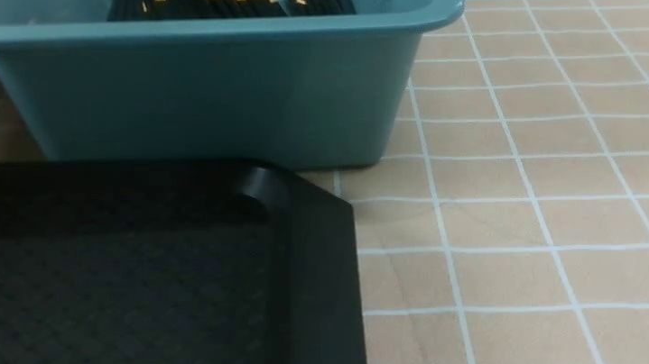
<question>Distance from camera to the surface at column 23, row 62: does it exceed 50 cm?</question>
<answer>no</answer>
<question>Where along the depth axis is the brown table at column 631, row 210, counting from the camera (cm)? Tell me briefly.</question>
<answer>Roughly 38.4 cm from the viewpoint.</answer>
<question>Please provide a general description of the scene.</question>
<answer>The photo shows a surface with a pattern of pale grid lines, on which a plastic bin and a shallow tray with a raised rim are placed close together. The bin holds a number of thin, dark items, only partly visible at the upper edge of the image. The right side of the surface is clear of objects.</answer>
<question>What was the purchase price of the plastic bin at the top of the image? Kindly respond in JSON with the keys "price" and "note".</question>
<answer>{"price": null, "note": "The purchase price of the bin cannot be determined from the photo."}</answer>
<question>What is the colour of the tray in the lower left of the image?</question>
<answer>The tray is black.</answer>
